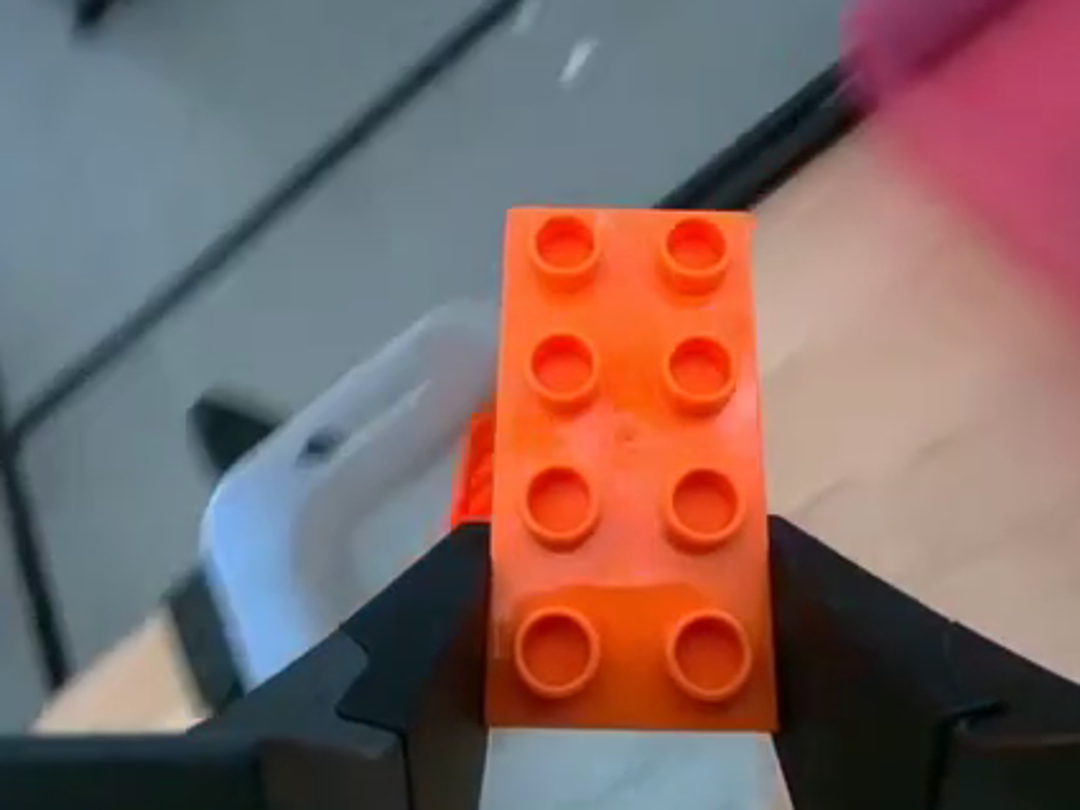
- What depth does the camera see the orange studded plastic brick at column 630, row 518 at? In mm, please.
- The orange studded plastic brick at column 630, row 518 sits about 97 millimeters away.
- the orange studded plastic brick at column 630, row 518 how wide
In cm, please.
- The orange studded plastic brick at column 630, row 518: about 3.2 centimeters.
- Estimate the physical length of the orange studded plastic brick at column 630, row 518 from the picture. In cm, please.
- I make the orange studded plastic brick at column 630, row 518 about 6.5 centimeters.
